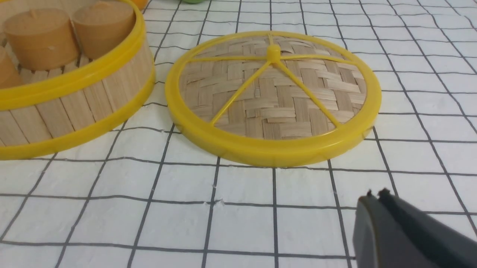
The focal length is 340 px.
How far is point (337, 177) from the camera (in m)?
0.297
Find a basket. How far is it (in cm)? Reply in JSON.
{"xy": [74, 108], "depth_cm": 30.3}
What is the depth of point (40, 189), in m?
0.293
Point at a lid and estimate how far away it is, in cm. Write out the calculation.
Pixel: (272, 98)
Edges: (165, 92), (380, 105)
Apparent size = sqrt((380 - 165)^2 + (105 - 92)^2) = 215 px
Real size ≈ 22.2 cm
Distance = focal length * real size / apparent size = 340 * 22.2 / 215 = 35.1 cm
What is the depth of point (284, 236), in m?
0.257
